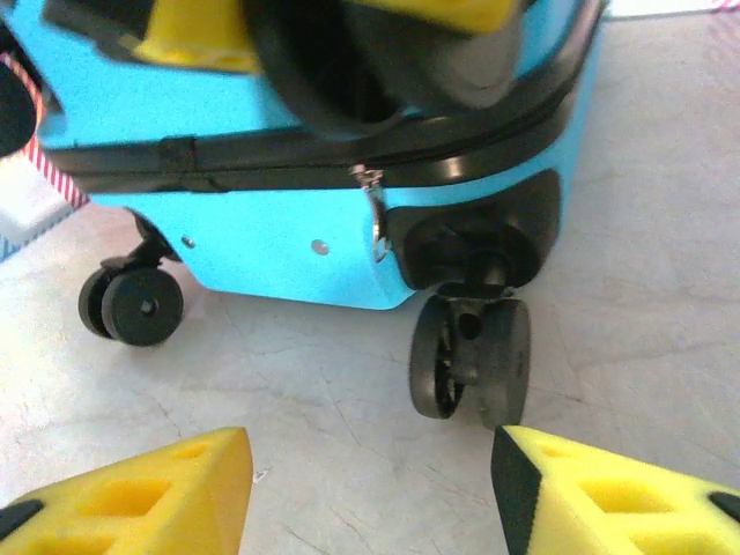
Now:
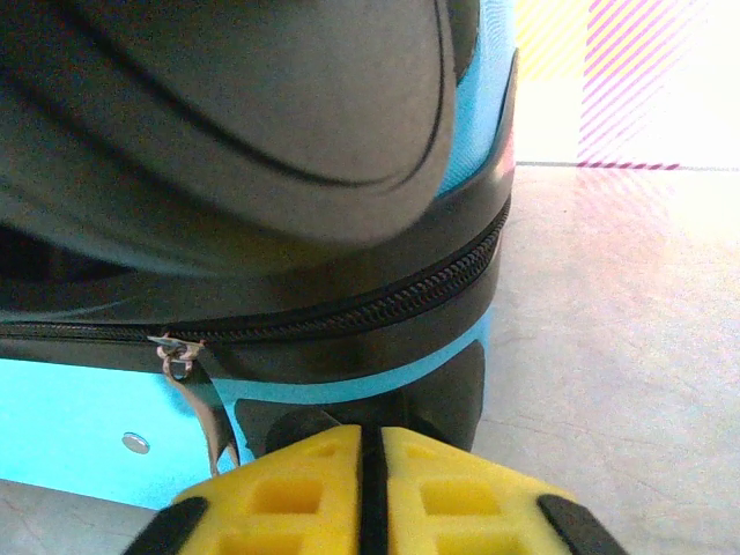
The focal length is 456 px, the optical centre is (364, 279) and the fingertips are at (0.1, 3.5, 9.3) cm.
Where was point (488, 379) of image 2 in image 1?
[582, 205]
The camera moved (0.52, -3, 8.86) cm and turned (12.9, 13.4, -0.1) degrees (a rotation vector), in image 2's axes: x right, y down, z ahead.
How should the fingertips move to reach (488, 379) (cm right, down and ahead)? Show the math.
Same point in image 1: (582, 205)
Lens distortion: small
With the camera's turn undone = (582, 205) rotated by (-12.9, -13.4, 0.1) degrees = (460, 311)
Parallax in y = 311 - 379 = -68 px
Pixels from centre = 311 - 279 = 32 px
Depth = (focal length * move down - pixels from centre * move ahead) / parallax = (456 * (-3) - 32 * 8.86) / (-68) = (-1368 - 283.52) / (-68) = -1651.52 / (-68) = 24.3 cm
Right of the camera = (x - centre x) * depth / focal length = (488 - 364) * 24.3 / 456 = 6.6 cm
Down from the camera = (y - centre y) * depth / focal length = (379 - 279) * 24.3 / 456 = 5.3 cm
Offset = (right, down, depth) - fingertips = (6.6, 5.3, 24.3) - (0.1, 3.5, 9.3) = (6.5, 1.8, 15.0) cm
Would the fingertips close on that exact spot? no
